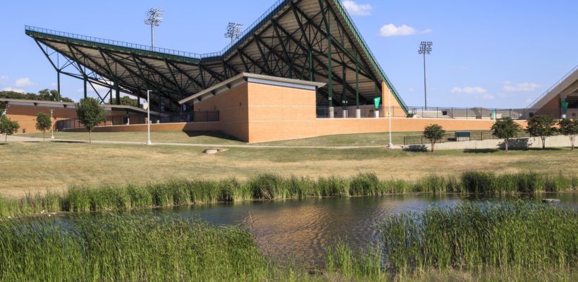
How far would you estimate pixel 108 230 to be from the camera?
15.0 meters

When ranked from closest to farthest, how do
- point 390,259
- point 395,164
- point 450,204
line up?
point 390,259, point 450,204, point 395,164

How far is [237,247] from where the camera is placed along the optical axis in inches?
581

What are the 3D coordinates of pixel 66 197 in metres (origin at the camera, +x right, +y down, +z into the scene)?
(-12.37, 3.12, 27.22)

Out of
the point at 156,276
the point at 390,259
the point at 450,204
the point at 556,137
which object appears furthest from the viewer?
the point at 556,137

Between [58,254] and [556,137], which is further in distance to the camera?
[556,137]

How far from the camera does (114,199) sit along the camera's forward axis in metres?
27.2

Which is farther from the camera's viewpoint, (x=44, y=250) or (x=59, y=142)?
(x=59, y=142)

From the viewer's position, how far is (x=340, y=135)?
6450 centimetres

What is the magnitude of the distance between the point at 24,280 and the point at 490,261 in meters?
13.2

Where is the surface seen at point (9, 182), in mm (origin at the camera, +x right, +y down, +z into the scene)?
(-18938, 2794, 33156)

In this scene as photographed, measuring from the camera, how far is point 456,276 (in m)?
13.9

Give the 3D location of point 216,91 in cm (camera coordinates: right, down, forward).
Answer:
(-1066, -726, 7150)

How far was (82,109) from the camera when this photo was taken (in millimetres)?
55281

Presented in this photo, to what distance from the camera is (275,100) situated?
60.8 m

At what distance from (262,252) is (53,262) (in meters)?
7.23

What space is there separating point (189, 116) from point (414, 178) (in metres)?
47.8

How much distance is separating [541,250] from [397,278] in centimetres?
468

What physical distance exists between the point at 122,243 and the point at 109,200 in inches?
552

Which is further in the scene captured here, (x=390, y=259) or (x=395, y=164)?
(x=395, y=164)

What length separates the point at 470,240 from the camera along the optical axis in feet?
50.2

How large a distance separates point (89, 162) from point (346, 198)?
23.0 meters

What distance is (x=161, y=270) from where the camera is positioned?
1350 cm
